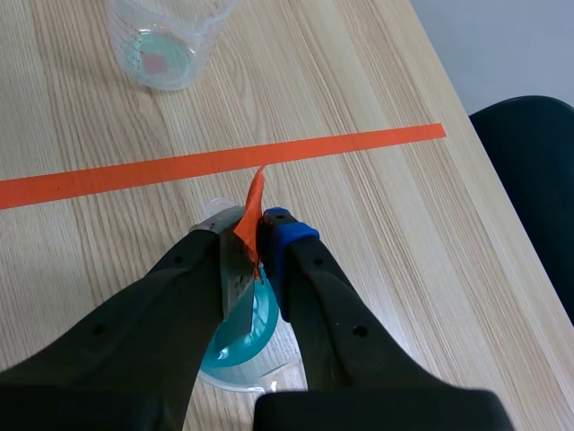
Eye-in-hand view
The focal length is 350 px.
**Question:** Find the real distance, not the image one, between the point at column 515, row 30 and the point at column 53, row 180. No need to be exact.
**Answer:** 999 mm

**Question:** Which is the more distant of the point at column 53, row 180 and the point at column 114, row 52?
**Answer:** the point at column 114, row 52

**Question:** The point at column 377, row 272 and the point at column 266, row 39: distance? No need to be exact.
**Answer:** 270 mm

